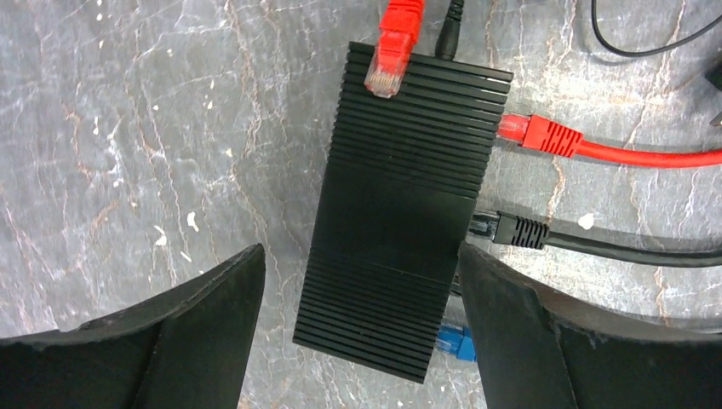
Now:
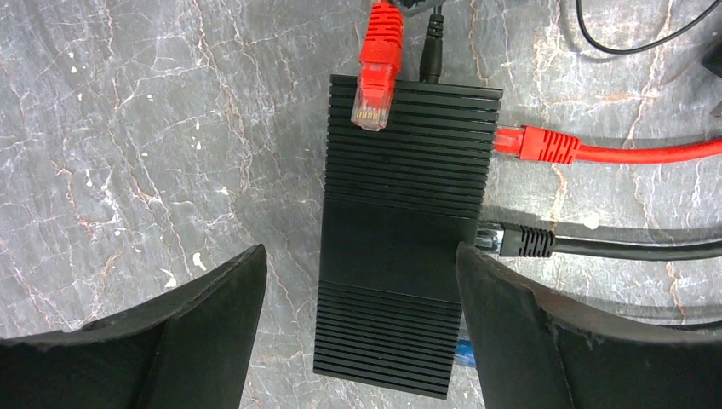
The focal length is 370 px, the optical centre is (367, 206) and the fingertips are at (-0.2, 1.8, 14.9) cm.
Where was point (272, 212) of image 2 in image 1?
[272, 179]
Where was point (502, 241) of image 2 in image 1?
[497, 227]
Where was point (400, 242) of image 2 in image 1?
[396, 215]
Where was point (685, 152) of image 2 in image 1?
[683, 158]
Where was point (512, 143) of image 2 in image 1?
[516, 130]
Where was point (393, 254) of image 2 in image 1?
[388, 226]
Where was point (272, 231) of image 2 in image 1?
[270, 198]
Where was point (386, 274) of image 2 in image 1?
[378, 246]
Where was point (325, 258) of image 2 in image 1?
[319, 227]
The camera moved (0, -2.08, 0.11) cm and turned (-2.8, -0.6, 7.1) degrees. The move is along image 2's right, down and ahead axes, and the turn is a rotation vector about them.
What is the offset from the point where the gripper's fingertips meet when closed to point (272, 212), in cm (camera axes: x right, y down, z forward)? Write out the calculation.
Match in image 1: (272, 179)
Lens distortion: small
Without the rotation = (272, 179) rotated by (2.8, 0.6, -7.1) degrees = (272, 173)
Shift in y = 173 - 212 = -39 px
Pixels from centre = 173 - 206 = -33 px
Depth = (focal length × move down - pixels from centre × move ahead) / shift = (370 × (-2.08) - (-33) × 0.11) / (-39) = (-769.6 - (-3.63)) / (-39) = -765.97 / (-39) = 19.6 cm
Right of the camera = (x - centre x) × depth / focal length = (272 - 367) × 19.6 / 370 = -5.0 cm
Down from the camera = (y - centre y) × depth / focal length = (212 - 206) × 19.6 / 370 = 0.3 cm
From the fingertips = (right, down, depth) - fingertips = (-5.0, 0.3, 19.6) - (-0.2, 1.8, 14.9) = (-4.8, -1.5, 4.7) cm
Is that point where the fingertips would close? no
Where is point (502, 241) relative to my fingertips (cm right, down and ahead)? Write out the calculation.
Match in image 1: (497, 227)
Lens distortion: small
Without the rotation = (497, 227) rotated by (2.8, 0.6, -7.1) degrees = (502, 192)
Shift in y = 192 - 241 = -49 px
Pixels from centre = 192 - 206 = -14 px
Depth = (focal length × move down - pixels from centre × move ahead) / shift = (370 × (-2.08) - (-14) × 0.11) / (-49) = (-769.6 - (-1.54)) / (-49) = -768.06 / (-49) = 15.7 cm
Right of the camera = (x - centre x) × depth / focal length = (502 - 367) × 15.7 / 370 = 5.7 cm
Down from the camera = (y - centre y) × depth / focal length = (241 - 206) × 15.7 / 370 = 1.5 cm
From the fingertips = (right, down, depth) - fingertips = (5.7, 1.5, 15.7) - (-0.2, 1.8, 14.9) = (5.9, -0.3, 0.8) cm
Is that point where the fingertips would close? no
